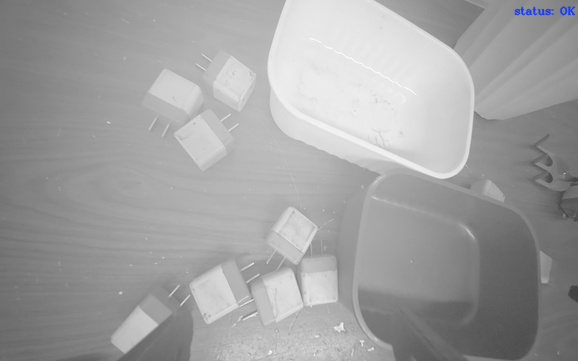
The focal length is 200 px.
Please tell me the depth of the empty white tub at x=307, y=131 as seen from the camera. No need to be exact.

21 centimeters.

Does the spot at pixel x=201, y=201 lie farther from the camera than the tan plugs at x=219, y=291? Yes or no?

Yes.

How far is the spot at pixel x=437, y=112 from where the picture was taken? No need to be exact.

28 centimeters.

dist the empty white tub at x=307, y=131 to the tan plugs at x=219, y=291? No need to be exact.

17 centimeters.

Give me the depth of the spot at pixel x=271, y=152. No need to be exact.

25 centimeters.

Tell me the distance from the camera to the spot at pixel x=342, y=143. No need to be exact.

21 centimeters.

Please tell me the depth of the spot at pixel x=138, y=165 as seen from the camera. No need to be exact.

21 centimeters.

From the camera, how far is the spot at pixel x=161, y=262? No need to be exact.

20 centimeters.

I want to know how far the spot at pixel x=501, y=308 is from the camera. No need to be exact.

25 centimeters.

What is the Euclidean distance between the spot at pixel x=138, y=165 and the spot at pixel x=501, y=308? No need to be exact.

46 centimeters.

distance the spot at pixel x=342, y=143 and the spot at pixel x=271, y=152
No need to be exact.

8 centimeters.

